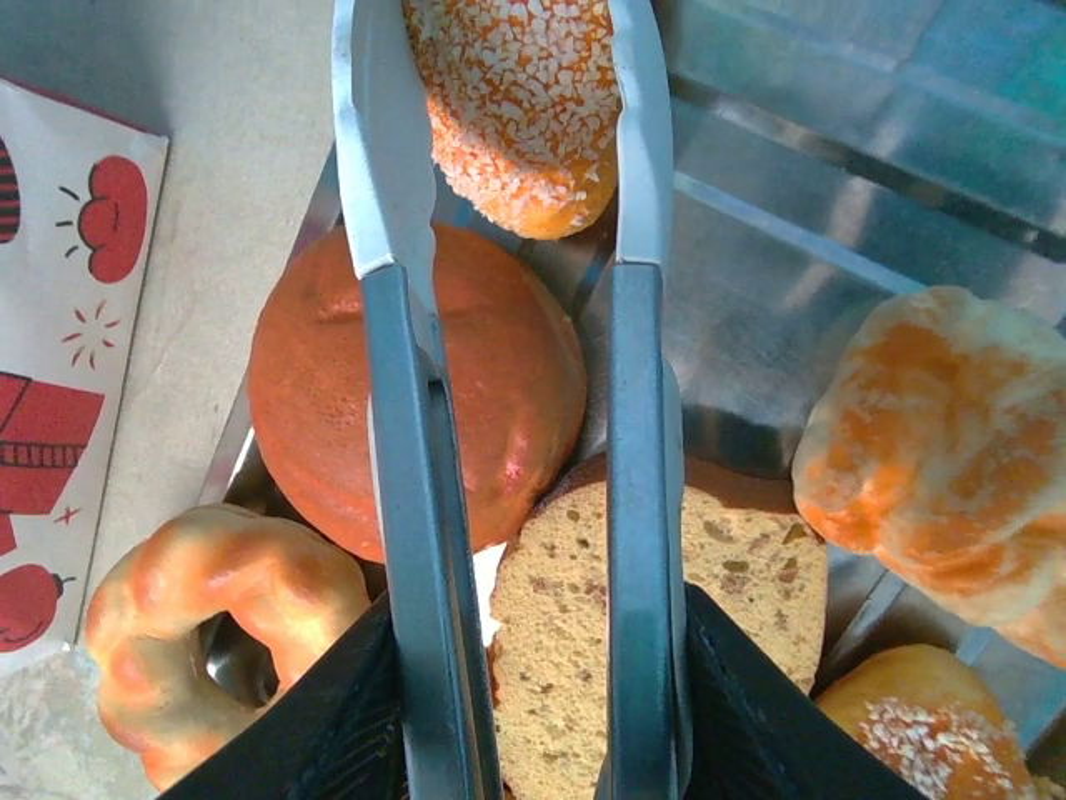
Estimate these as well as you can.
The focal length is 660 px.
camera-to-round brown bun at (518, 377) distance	155 millimeters
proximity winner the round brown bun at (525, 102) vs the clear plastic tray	The round brown bun
